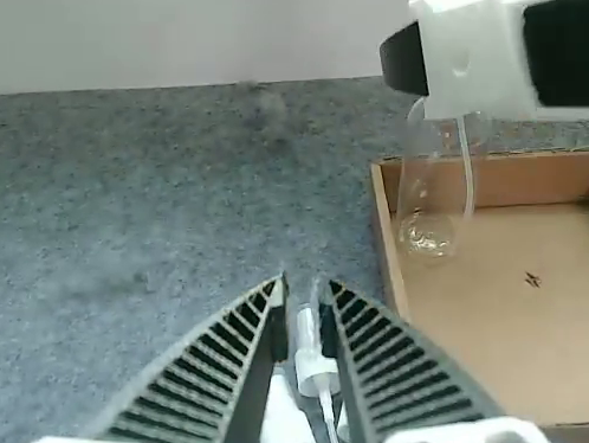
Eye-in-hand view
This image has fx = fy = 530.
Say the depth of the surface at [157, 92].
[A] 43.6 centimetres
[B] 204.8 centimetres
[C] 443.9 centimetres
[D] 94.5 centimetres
A
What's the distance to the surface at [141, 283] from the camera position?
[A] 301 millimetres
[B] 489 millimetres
A
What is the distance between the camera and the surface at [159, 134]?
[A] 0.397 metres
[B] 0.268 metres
A
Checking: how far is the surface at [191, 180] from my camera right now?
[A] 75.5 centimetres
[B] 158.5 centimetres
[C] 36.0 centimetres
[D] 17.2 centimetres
C
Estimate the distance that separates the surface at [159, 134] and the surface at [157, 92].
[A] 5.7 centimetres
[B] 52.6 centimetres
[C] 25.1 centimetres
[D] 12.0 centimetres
A
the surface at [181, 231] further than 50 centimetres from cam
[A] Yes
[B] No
B
